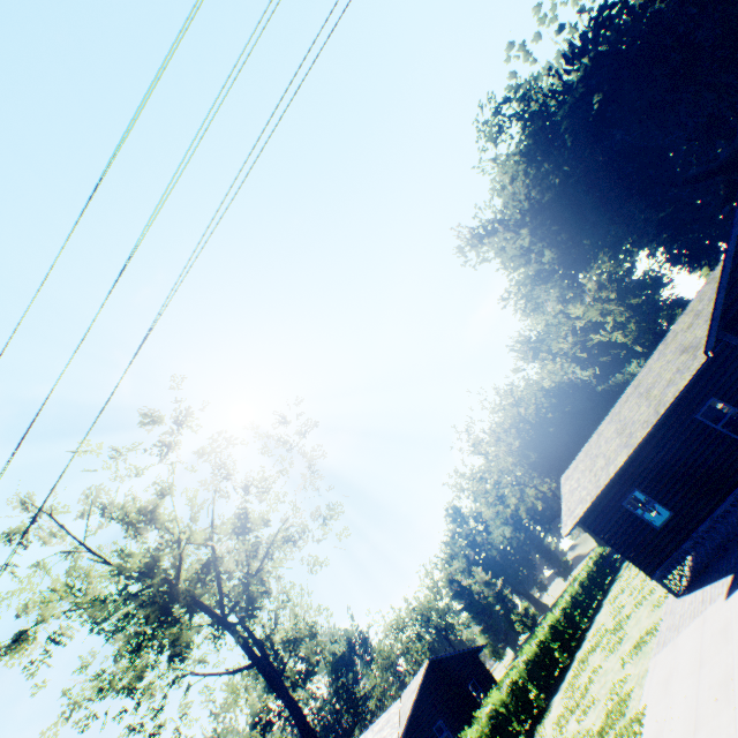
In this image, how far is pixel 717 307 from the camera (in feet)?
36.3

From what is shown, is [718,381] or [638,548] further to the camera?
[638,548]

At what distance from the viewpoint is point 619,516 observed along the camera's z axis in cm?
1733

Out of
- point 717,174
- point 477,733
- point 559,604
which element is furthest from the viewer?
point 717,174

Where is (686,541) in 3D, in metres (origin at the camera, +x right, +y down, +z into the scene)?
(13.43, 7.29, 15.60)

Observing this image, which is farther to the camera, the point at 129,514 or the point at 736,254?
the point at 129,514

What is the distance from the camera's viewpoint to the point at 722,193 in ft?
127

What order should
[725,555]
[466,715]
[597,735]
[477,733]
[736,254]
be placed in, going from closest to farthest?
[736,254] < [597,735] < [725,555] < [477,733] < [466,715]

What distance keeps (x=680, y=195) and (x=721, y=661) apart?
46.0 m

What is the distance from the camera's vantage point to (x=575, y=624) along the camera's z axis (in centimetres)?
3067

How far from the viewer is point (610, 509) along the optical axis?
1758 cm

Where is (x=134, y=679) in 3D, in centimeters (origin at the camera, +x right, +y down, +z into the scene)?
(-1311, 1736, 2061)

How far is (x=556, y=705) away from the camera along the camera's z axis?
67.7 ft

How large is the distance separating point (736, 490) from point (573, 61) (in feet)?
115

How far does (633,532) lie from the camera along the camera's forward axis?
55.6 ft

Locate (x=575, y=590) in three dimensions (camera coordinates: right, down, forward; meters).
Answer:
(19.33, 20.74, 34.47)

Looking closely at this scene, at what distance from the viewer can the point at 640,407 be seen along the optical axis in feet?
58.3

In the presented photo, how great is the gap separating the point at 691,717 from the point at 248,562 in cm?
1701

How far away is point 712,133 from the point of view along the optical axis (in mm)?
34062

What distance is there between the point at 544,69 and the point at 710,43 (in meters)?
12.9

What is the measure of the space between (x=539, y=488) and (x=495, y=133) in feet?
180

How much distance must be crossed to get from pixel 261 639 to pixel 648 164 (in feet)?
140

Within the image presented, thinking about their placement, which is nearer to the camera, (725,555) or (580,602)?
(725,555)
